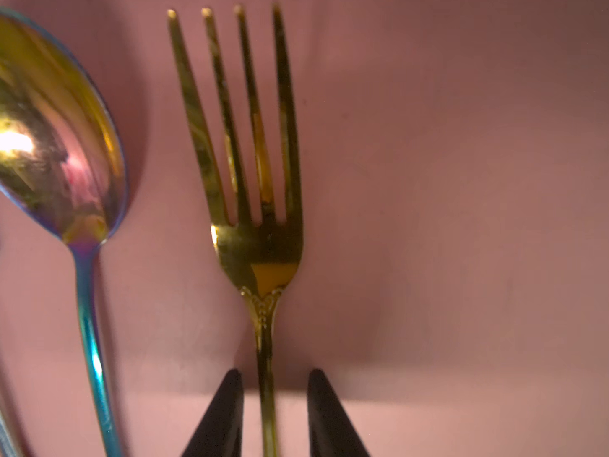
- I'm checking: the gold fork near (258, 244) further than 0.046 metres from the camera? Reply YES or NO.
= YES
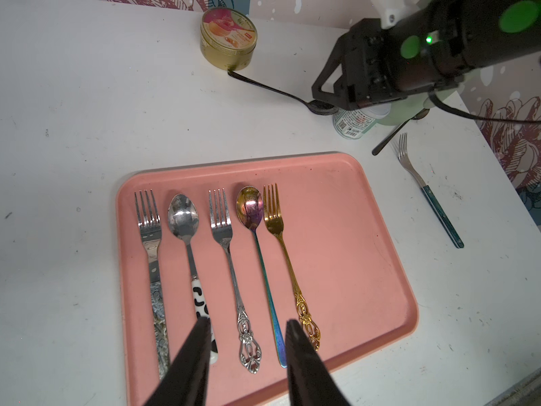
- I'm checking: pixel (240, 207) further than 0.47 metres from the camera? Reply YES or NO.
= NO
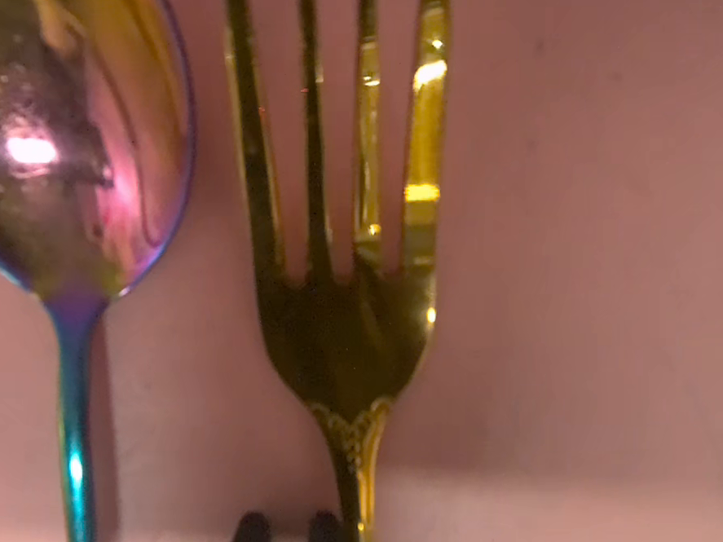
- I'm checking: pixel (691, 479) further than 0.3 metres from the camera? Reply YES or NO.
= NO
